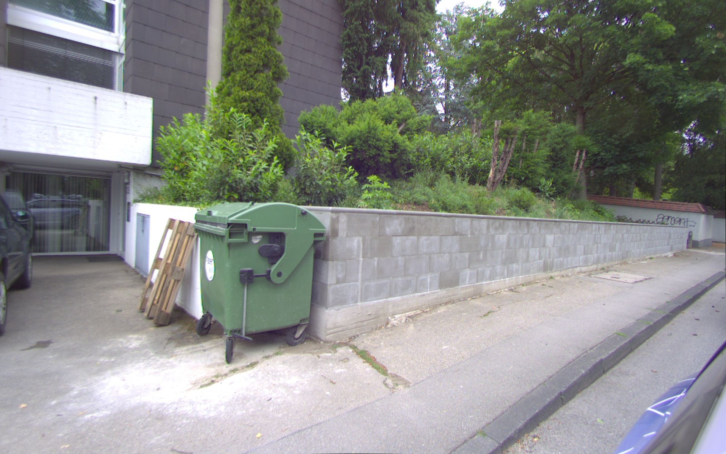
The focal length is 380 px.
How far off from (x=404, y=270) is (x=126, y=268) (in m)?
5.90

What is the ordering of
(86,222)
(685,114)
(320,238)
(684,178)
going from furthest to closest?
(684,178), (685,114), (86,222), (320,238)

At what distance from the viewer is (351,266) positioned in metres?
4.25

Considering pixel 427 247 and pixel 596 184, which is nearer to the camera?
pixel 427 247

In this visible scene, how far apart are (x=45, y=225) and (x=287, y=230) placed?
339 inches

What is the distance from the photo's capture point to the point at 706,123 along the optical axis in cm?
1494

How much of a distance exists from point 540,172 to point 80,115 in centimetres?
1259

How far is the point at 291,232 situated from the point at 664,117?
20530 millimetres

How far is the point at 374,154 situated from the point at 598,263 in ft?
22.5

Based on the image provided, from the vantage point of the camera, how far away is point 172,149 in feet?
23.3

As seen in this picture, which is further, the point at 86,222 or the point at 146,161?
the point at 86,222

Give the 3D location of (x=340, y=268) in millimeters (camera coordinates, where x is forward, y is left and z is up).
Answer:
(4136, 197, -481)

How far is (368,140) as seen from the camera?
22.5 ft

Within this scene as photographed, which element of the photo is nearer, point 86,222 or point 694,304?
point 694,304

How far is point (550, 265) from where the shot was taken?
25.5 ft

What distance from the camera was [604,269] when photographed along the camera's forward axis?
948cm

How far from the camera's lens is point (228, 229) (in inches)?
129

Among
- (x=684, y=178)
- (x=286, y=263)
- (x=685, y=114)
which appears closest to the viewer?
(x=286, y=263)

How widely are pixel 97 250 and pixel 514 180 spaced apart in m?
12.6

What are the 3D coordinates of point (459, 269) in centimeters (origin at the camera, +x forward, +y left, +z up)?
(567, -154, -68)

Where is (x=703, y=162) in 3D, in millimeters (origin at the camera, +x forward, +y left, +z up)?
(21157, -19435, 3260)

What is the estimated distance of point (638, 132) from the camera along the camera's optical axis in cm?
1705

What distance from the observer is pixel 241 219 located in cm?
332
